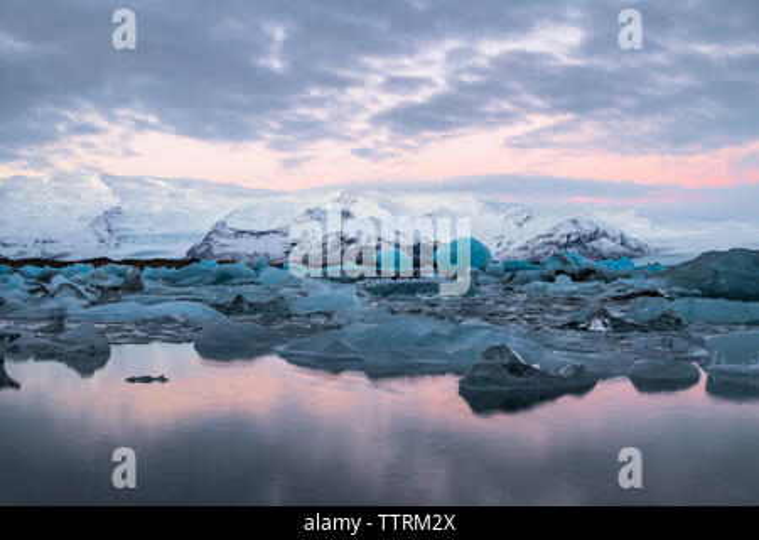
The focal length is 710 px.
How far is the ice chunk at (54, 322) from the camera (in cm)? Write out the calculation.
Edges: (65, 308), (48, 334)
Actual size ≈ 29.9 cm
Apparent size = √((65 − 48)² + (334 − 308)²) = 31 px
Distance = focal length × actual size ÷ apparent size = 710 × 29.9 ÷ 31 = 684.8 cm
